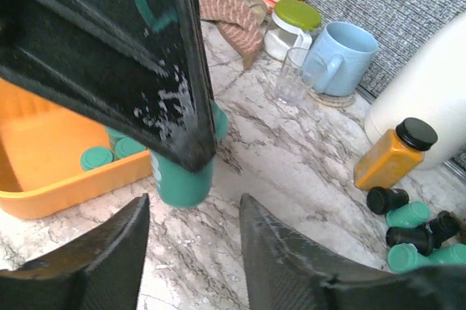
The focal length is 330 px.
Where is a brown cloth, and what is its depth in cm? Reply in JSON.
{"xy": [223, 5], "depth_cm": 59.2}
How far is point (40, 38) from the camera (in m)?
0.094
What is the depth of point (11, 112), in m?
0.386
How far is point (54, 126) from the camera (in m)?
0.408
